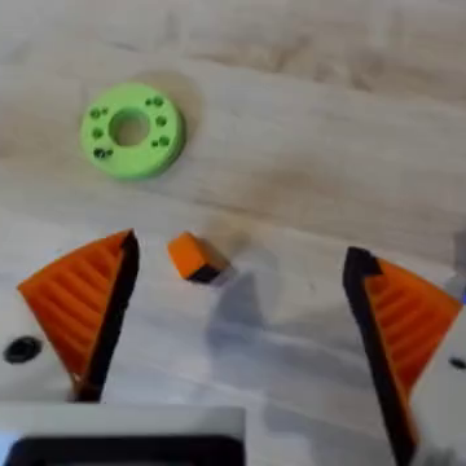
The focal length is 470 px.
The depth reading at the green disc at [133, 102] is 41.5 centimeters.
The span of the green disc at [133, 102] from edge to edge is 8.5 centimeters.
